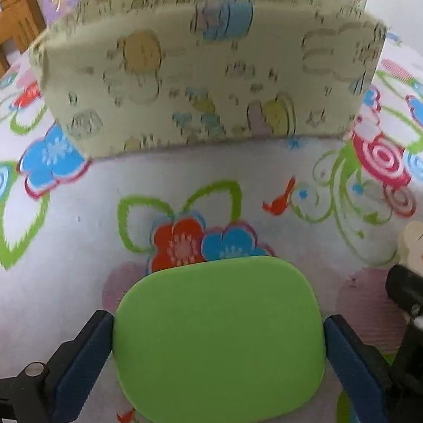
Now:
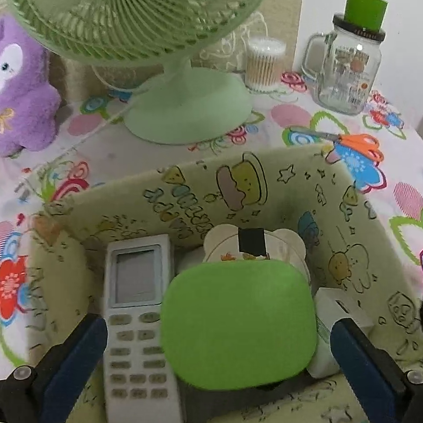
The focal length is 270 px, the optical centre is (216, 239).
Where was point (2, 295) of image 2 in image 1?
[28, 95]
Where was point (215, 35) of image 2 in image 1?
out of view
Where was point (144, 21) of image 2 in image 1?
out of view
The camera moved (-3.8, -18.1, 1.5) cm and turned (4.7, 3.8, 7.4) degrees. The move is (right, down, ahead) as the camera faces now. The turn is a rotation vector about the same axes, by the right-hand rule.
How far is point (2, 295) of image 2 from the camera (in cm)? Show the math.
Same point in image 1: (28, 95)
Lens distortion: too large to triangulate
Depth ≈ 21.0 cm
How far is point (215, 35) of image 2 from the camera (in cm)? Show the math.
Same point in image 1: out of view, so can't triangulate
Depth ≈ 18.0 cm
